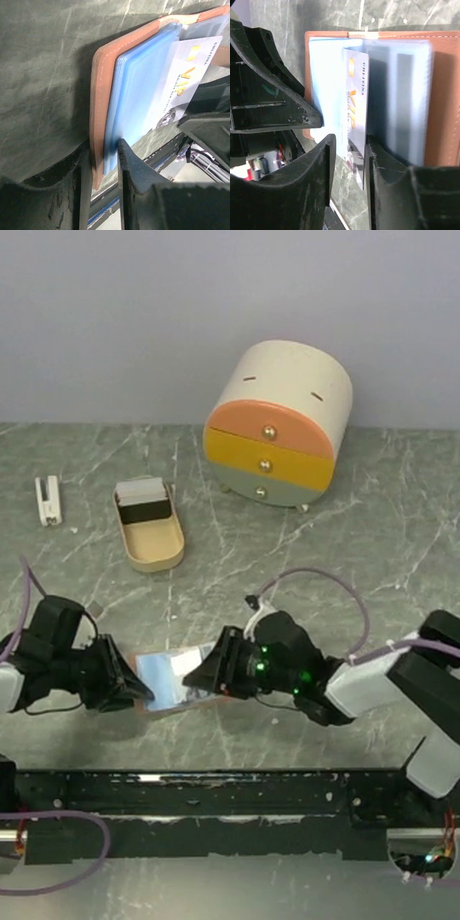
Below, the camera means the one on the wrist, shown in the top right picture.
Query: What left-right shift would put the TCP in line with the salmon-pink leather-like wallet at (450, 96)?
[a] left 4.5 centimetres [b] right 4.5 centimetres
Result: b
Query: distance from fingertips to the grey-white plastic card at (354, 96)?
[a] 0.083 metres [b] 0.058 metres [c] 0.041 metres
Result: c
